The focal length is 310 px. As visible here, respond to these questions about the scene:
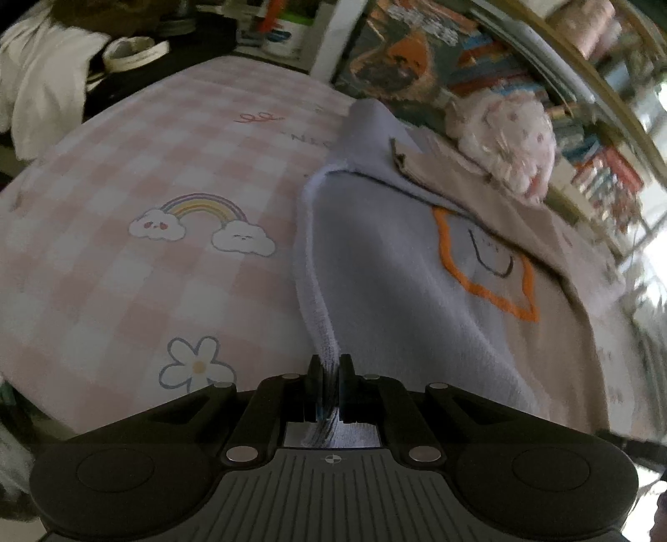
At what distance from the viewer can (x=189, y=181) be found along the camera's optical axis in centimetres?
21.5

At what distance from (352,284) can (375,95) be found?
15.93 inches

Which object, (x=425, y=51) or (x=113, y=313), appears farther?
(x=425, y=51)

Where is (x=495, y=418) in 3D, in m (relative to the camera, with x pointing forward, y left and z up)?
(0.071, -0.043, -0.036)

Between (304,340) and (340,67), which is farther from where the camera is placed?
(340,67)

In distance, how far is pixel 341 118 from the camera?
383 millimetres

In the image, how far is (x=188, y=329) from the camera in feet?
0.503

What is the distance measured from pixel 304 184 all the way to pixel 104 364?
20.1 centimetres

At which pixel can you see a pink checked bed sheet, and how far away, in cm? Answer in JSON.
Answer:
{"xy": [125, 188], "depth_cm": 18.8}

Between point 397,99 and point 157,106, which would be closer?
point 157,106

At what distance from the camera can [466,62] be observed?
449 millimetres

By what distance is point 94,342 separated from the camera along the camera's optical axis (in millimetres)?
126

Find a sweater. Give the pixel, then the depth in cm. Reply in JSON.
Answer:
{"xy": [388, 271], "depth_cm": 21.3}

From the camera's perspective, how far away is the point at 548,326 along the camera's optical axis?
272 mm

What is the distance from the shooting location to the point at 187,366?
14.2 centimetres

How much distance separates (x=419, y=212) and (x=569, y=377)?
9.02 inches

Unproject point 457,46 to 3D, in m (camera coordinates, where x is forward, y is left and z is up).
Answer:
(0.362, -0.198, 0.389)

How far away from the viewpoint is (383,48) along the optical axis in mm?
396

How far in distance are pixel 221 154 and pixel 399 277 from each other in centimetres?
18.7
